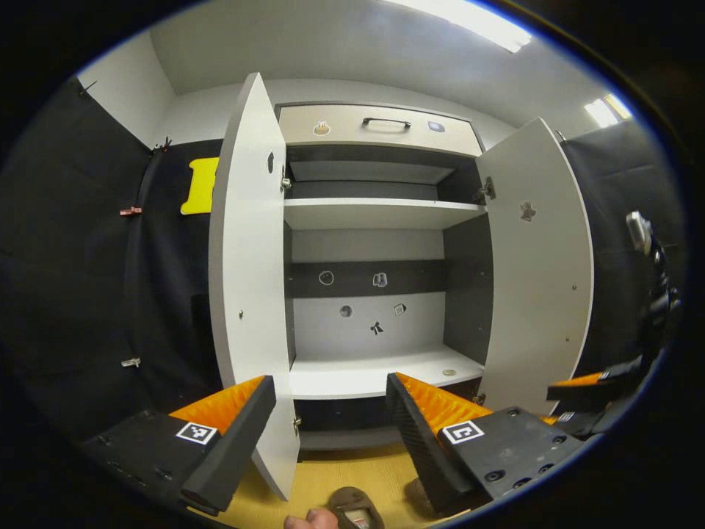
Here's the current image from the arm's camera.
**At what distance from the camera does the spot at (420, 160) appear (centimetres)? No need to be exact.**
It's roughly 56 centimeters from the lens.

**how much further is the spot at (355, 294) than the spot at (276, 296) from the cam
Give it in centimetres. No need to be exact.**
The gap is 33 centimeters.

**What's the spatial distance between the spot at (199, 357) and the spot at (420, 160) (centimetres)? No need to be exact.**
I get 112 centimeters.

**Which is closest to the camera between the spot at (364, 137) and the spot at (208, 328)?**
The spot at (364, 137) is closer.

